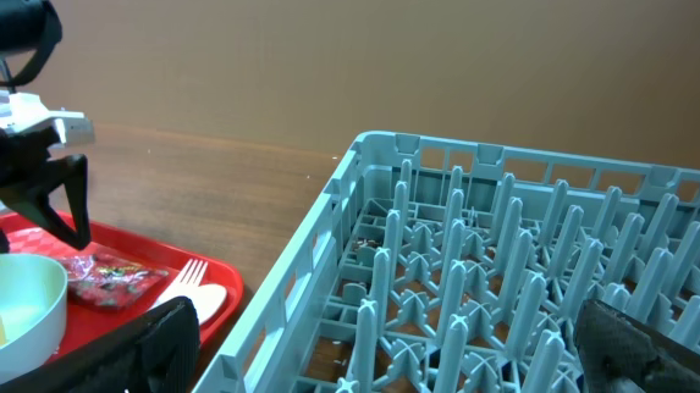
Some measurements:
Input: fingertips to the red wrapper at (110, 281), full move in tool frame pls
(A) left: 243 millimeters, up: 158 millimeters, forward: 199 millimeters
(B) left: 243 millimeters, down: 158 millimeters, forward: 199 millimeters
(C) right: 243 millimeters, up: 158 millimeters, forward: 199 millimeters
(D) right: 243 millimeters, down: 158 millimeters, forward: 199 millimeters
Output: (B) left: 243 millimeters, down: 158 millimeters, forward: 199 millimeters
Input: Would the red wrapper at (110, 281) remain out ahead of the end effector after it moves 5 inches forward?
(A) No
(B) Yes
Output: (B) Yes
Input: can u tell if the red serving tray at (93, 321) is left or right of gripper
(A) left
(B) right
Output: (A) left
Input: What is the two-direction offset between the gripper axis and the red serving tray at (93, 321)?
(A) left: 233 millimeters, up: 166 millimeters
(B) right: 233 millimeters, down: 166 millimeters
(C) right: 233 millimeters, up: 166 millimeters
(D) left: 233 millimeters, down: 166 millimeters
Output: (D) left: 233 millimeters, down: 166 millimeters
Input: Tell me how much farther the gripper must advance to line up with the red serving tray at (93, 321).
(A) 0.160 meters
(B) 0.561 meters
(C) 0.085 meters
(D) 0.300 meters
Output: (A) 0.160 meters
